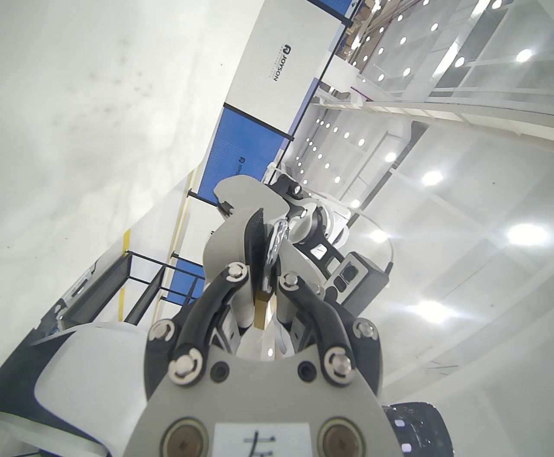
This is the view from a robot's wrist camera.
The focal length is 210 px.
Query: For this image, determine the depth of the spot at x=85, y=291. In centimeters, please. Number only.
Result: 160.2
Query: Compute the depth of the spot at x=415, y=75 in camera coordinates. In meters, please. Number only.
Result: 7.888
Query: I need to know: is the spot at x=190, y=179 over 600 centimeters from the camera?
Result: No
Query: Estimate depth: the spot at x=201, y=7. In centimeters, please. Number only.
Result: 22.7
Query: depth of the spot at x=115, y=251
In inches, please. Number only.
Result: 76.8
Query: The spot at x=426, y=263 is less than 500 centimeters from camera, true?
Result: No
